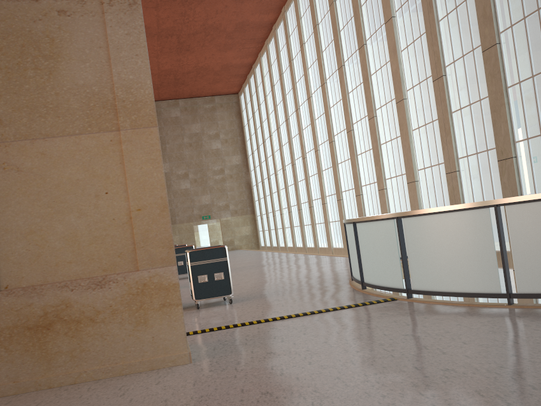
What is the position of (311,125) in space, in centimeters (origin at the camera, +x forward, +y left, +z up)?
(3743, -273, 508)

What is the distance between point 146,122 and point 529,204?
19.8 ft

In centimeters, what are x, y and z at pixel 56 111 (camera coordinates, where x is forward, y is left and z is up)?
(814, 308, 131)

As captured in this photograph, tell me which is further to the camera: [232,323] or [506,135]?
[506,135]

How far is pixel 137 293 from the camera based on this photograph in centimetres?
815

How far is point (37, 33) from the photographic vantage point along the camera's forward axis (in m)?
8.17

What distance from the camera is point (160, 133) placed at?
61.9 meters

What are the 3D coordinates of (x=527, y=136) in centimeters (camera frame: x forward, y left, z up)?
(1664, -754, 194)

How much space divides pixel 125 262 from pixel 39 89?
9.06ft

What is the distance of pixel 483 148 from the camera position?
18957 millimetres

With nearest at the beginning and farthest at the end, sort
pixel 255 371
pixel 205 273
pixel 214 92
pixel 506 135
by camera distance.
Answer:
1. pixel 255 371
2. pixel 205 273
3. pixel 506 135
4. pixel 214 92

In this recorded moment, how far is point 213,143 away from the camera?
6296 centimetres

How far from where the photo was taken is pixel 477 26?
18514 millimetres

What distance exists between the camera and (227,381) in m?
6.89

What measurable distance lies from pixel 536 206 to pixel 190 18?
117 feet

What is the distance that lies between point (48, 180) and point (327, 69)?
27346 mm

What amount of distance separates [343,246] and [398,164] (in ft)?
31.7

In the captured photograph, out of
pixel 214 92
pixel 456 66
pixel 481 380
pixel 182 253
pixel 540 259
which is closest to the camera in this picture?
pixel 481 380

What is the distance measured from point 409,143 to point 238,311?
13.7 m

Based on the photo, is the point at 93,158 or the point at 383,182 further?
the point at 383,182

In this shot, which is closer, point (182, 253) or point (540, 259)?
point (540, 259)

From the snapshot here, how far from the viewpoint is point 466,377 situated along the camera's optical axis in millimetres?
5786

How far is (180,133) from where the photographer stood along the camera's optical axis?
62.4 m
